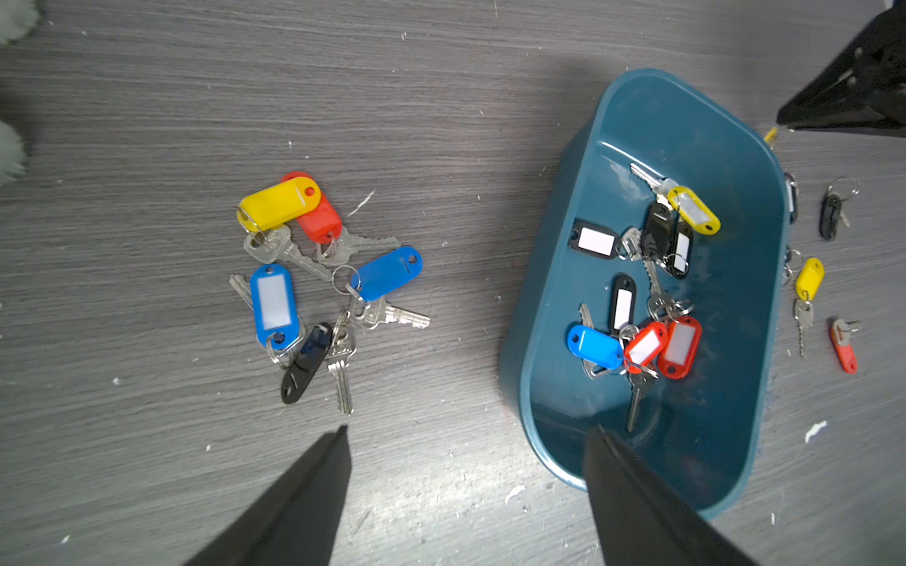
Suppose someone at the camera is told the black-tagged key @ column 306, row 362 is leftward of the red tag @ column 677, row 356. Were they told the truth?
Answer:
yes
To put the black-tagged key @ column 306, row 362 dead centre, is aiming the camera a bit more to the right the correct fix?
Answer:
no
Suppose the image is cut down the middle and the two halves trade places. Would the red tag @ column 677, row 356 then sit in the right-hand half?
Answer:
no
